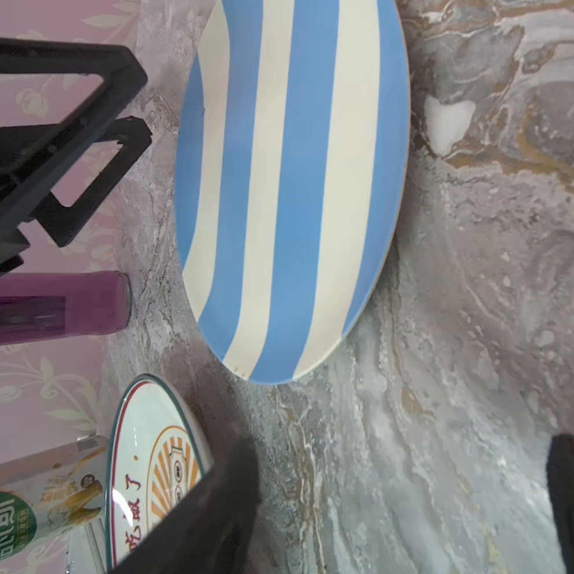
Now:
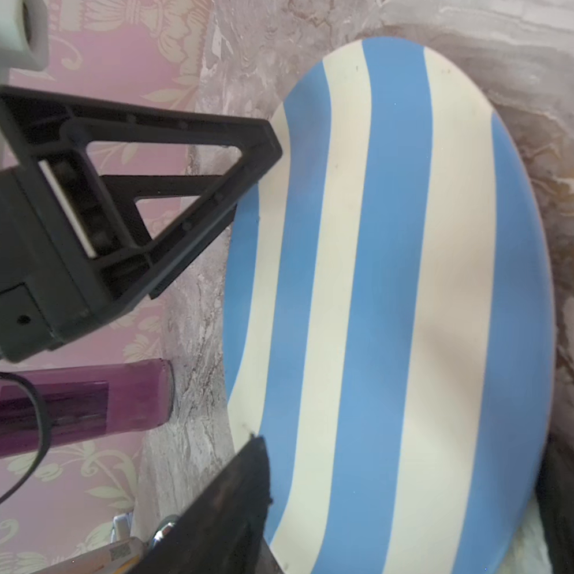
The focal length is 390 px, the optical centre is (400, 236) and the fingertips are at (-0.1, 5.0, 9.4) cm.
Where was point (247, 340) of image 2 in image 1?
[198, 218]
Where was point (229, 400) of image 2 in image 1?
[184, 276]
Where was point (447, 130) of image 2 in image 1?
out of view
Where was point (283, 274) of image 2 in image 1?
[227, 152]
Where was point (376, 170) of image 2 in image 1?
[299, 39]
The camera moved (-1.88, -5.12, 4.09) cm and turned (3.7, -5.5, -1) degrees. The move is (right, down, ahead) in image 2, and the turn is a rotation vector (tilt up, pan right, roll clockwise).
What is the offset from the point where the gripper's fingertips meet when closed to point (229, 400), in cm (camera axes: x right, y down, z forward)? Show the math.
In image 1: (184, 276)
Lens distortion: small
With the camera's turn undone = (184, 276) rotated by (-3.7, 5.5, 1) degrees = (228, 296)
Disparity in y = 296 − 400 = -104 px
Pixels from centre = 296 − 236 = 60 px
Depth = (focal length × move down − pixels from centre × move ahead) ÷ disparity = (390 × (-5.12) − 60 × 4.09) ÷ (-104) = (-1996.8 − 245.4) ÷ (-104) = -2242.2 ÷ (-104) = 21.6 cm
Right of the camera ≈ -9.5 cm
Down from the camera ≈ 8.5 cm
Offset = (right, down, depth) − fingertips = (-9.5, 8.5, 21.6) − (-0.1, 5.0, 9.4) = (-9.4, 3.5, 12.2) cm
Is that point where the fingertips would close? no
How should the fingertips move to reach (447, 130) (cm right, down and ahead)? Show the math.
In image 1: out of view, so can't triangulate
Depth by eye ≈ 12.1 cm
Right of the camera ≈ 1.5 cm
Down from the camera ≈ -3.1 cm
Offset = (right, down, depth) − fingertips = (1.5, -3.1, 12.1) − (-0.1, 5.0, 9.4) = (1.6, -8.1, 2.7) cm
Is that point where the fingertips would close? no
